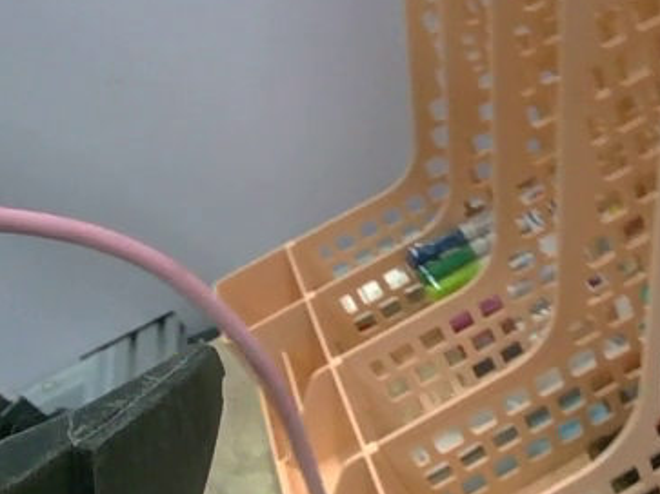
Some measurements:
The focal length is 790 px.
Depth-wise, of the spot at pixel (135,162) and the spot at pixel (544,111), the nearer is the spot at pixel (544,111).
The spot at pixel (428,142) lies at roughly 59.1 centimeters from the camera.
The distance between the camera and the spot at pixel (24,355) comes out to 78.4 centimeters.
